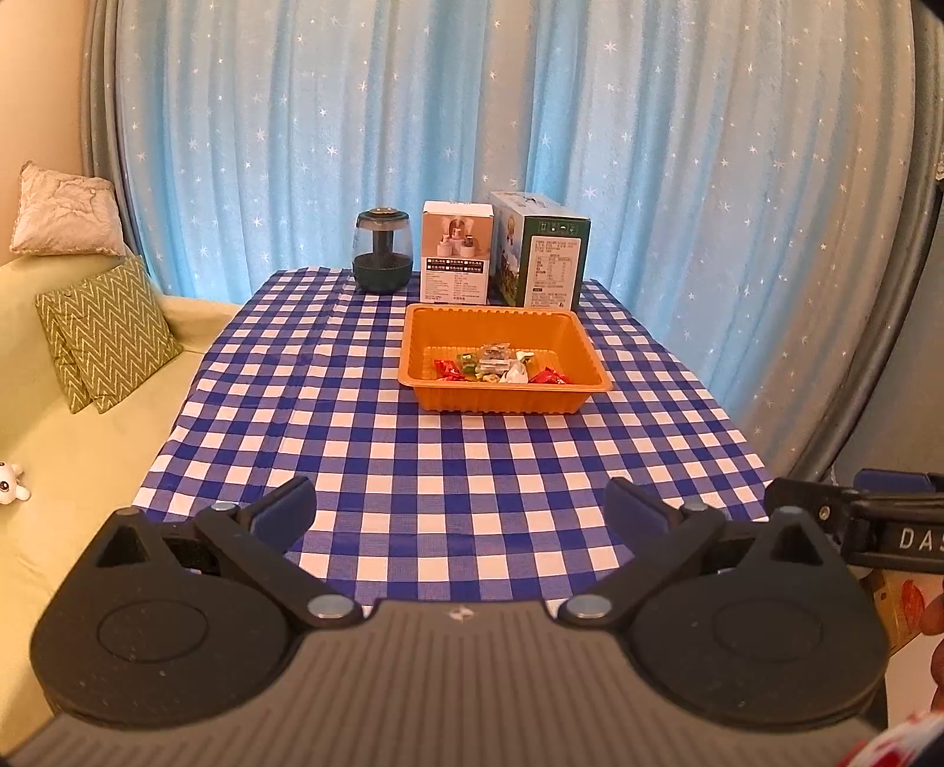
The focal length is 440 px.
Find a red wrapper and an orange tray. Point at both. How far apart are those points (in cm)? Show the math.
Red wrapper: at (548, 371), depth: about 64.3 cm
Orange tray: at (434, 331), depth: about 70.5 cm
Gap in the image plane: about 18.4 cm
Depth gap = 70.5 - 64.3 = 6.2 cm
Distance = sqrt(gap in the image plane^2 + depth gap^2) = sqrt(18.4^2 + 6.2^2) = 19.4 cm
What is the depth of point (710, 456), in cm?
52.8
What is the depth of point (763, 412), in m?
1.240
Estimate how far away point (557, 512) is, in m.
0.449
